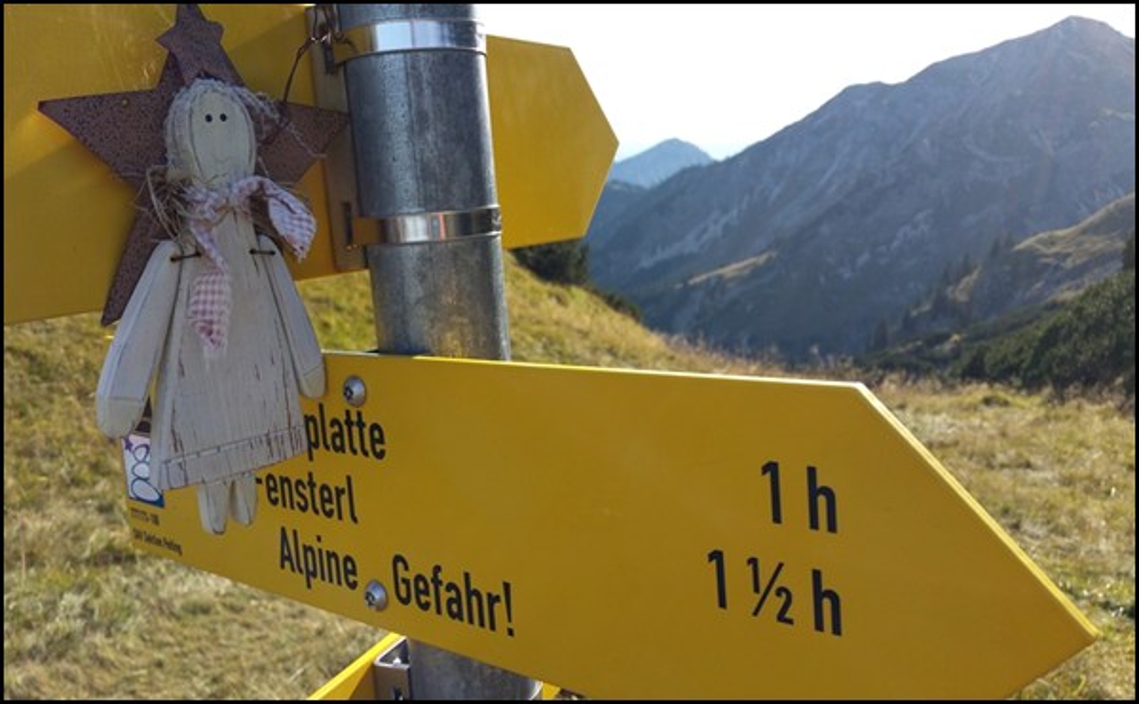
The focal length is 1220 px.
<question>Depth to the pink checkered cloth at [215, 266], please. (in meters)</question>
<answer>0.536 meters</answer>
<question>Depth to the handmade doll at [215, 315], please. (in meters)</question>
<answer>0.525 meters</answer>
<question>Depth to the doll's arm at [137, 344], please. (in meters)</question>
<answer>0.521 meters</answer>
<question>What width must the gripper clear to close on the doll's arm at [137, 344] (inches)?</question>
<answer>0.8 inches</answer>
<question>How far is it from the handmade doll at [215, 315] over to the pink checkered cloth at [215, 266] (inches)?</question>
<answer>1.0 inches</answer>
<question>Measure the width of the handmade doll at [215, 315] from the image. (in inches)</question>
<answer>3.2 inches</answer>
